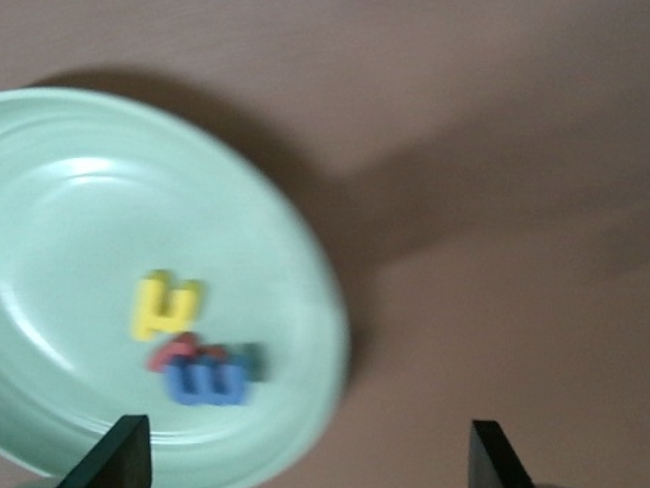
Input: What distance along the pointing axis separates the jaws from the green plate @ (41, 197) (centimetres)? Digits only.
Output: 6.3
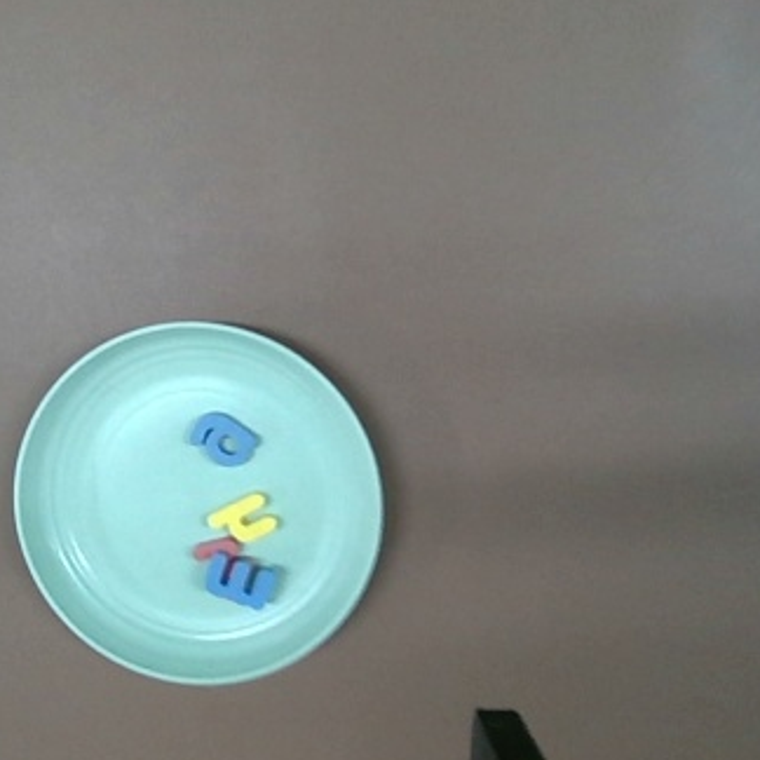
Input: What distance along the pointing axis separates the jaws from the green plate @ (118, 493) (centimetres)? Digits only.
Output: 34.9
